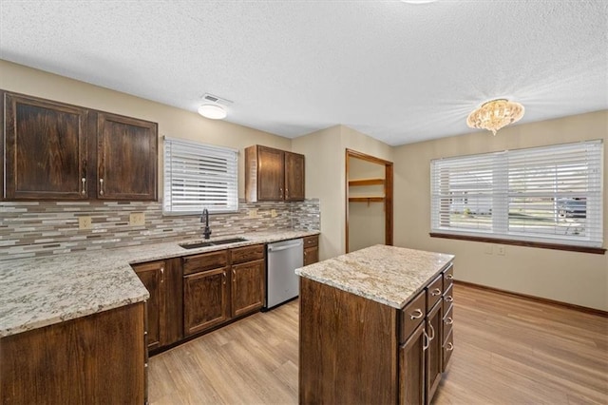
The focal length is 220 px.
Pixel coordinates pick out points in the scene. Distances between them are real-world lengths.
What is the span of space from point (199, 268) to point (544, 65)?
3.48 meters

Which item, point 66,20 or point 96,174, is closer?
point 66,20

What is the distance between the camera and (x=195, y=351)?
6.70ft

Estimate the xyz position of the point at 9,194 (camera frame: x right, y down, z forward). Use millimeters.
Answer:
(-2050, -56, 1533)

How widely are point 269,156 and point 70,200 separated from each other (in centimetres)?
209

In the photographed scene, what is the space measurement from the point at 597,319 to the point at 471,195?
1915 mm

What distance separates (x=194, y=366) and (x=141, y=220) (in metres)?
1.54

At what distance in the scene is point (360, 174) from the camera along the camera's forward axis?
5047mm

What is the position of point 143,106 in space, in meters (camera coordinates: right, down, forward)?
(-1.76, -1.05, 2.41)

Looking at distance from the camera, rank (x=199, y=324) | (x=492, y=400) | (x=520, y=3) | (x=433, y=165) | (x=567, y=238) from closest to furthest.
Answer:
1. (x=520, y=3)
2. (x=492, y=400)
3. (x=199, y=324)
4. (x=567, y=238)
5. (x=433, y=165)

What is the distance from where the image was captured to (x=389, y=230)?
4426 millimetres

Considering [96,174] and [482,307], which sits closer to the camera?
[96,174]

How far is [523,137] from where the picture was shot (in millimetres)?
3119

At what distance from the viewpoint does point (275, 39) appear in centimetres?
152

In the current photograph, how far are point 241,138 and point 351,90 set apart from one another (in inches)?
69.1

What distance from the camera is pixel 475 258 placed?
3500 mm

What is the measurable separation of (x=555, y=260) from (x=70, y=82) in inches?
230

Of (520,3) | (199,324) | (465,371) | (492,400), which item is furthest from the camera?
(199,324)

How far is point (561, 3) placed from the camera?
1.22 metres

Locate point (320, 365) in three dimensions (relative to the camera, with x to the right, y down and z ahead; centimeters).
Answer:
(10, 99, 133)

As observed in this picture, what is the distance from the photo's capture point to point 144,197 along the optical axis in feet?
6.93

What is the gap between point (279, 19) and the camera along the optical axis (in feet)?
4.44

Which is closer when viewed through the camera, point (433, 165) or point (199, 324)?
point (199, 324)
